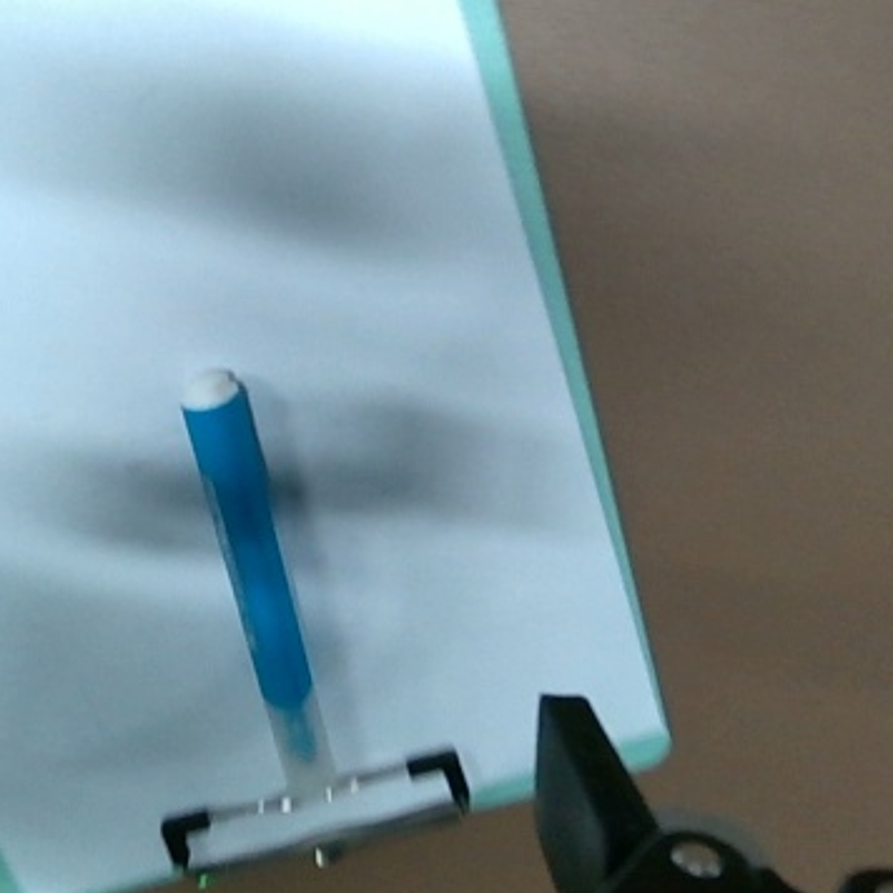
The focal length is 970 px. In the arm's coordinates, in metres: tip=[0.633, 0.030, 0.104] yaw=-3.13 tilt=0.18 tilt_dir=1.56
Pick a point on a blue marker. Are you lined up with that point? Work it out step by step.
Blue marker: at (221, 425)
Spot straight below the gripper: (283, 468)
Error right in the picture ≈ -0.015 m
Error up in the picture ≈ 0.018 m
Picture right, in the arm's axes = (cos(yaw), sin(yaw)) = (cos(-3.13), sin(-3.13)) = (-1.000, -0.012)
Picture up, in the arm's axes = (-sin(yaw), cos(yaw)) = (0.012, -1.000)
Move = error right × picture right + error up × picture up = -0.015 × (-1.000, -0.012) + 0.018 × (0.012, -1.000) = (0.015, -0.018) m
Goal = tip + move = (0.633, 0.030) + (0.015, -0.018) = (0.648, 0.012) m
Length of the move = √(0.015² + (-0.018)²) = 0.023 m
Lined up (within 0.02 m)? 0.023 ≥ 0.02, so no
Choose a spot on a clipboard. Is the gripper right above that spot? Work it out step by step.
Clipboard: at (13, 96)
Spot straight below the gripper: (283, 468)
Error right in the picture ≈ -0.064 m
Error up in the picture ≈ 0.099 m
Picture right, in the arm's axes = (cos(yaw), sin(yaw)) = (cos(-3.13), sin(-3.13)) = (-1.000, -0.012)
Picture up, in the arm's axes = (-sin(yaw), cos(yaw)) = (0.012, -1.000)
Move = error right × picture right + error up × picture up = -0.064 × (-1.000, -0.012) + 0.099 × (0.012, -1.000) = (0.065, -0.098) m
Goal = tip + move = (0.633, 0.030) + (0.065, -0.098) = (0.698, -0.068) m
Length of the move = √(0.065² + (-0.098)²) = 0.118 m
Lined up (within 0.02 m)? 0.118 ≥ 0.02, so no
